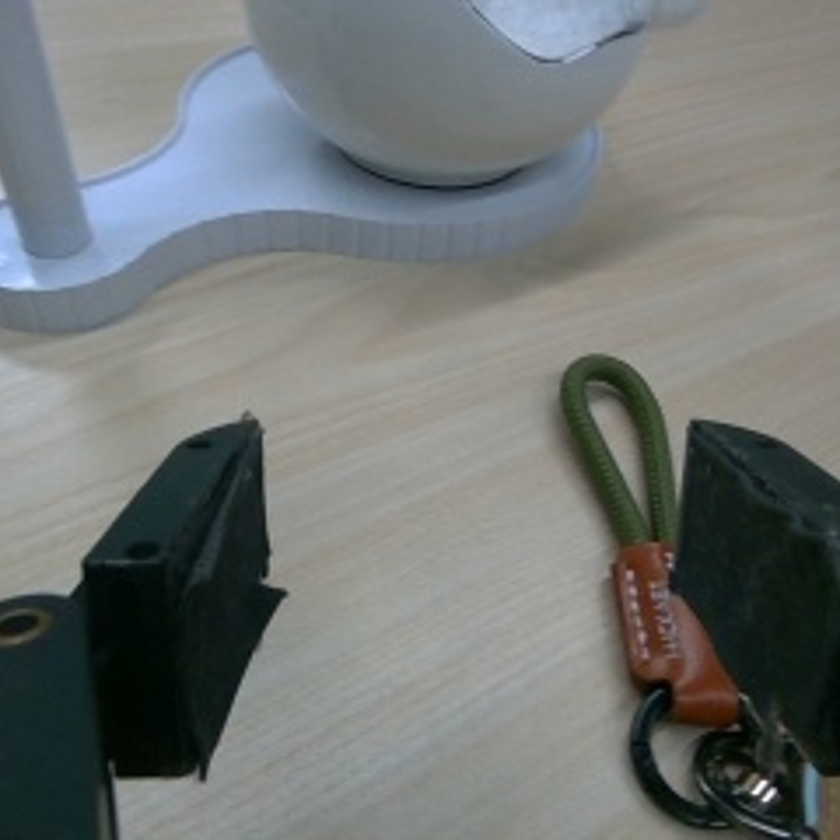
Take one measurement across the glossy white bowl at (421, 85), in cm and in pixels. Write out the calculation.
Actual size ≈ 10.4 cm
Opposite edges: (288, 92), (617, 92)
Apparent size = 617 - 288 = 329 px
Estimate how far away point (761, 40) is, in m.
0.44
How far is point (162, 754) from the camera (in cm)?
7.0
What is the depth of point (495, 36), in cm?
20.3
